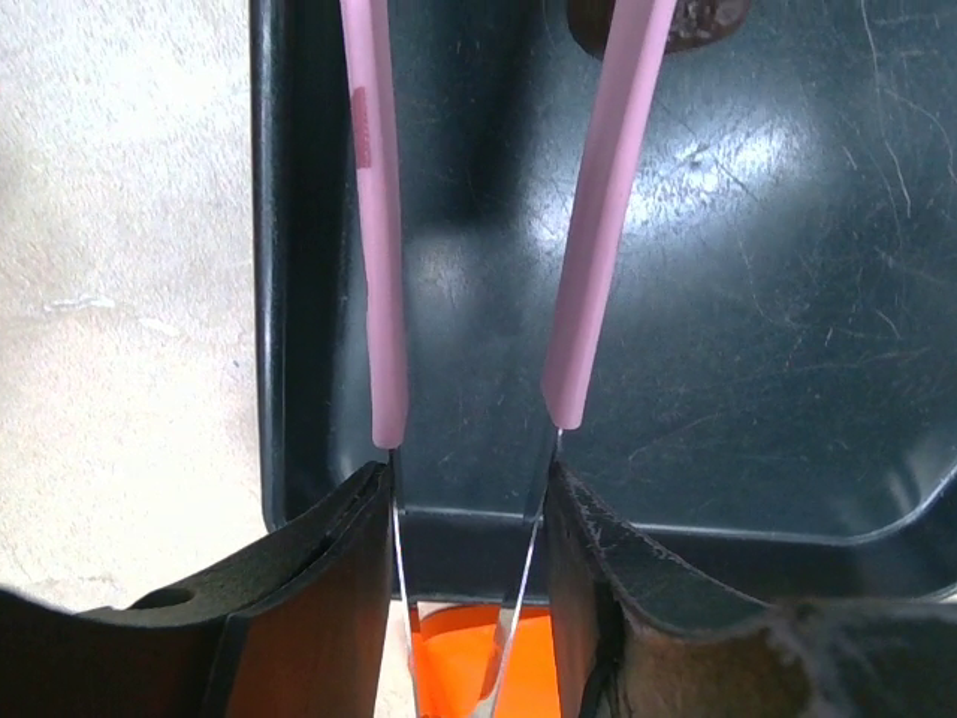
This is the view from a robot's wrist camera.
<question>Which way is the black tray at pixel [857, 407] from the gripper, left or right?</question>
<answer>right</answer>
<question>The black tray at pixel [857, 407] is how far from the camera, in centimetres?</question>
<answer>approx. 20.0 cm</answer>
